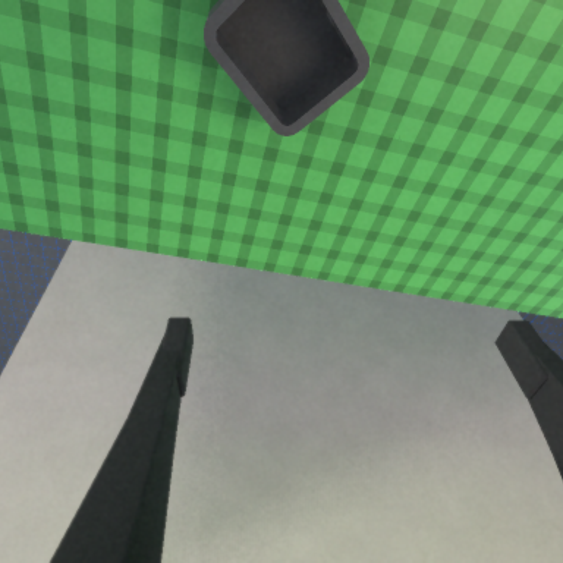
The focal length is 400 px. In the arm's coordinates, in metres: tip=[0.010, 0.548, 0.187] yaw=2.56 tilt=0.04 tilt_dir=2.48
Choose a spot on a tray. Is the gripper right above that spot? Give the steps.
Tray: at (288, 56)
Going straight down, the gripper lands at: (273, 56)
Offset right in the image ≈ 0.011 m
Offset up in the image ≈ 0.000 m
Image right, in the arm's axes = (cos(yaw), sin(yaw)) = (cos(2.56), sin(2.56)) = (-0.836, 0.549)
Image up, in the arm's axes = (-sin(yaw), cos(yaw)) = (-0.549, -0.836)
Move = offset right × image right + offset up × image up = 0.011 × (-0.836, 0.549) + 0.000 × (-0.549, -0.836) = (-0.009, 0.006) m
New position = tip + move = (0.010, 0.548) + (-0.009, 0.006) = (0.001, 0.554) m
Distance to move = √((-0.009)² + 0.006²) = 0.011 m
Lined up (within 0.02 m)? 0.011 < 0.02, so yes
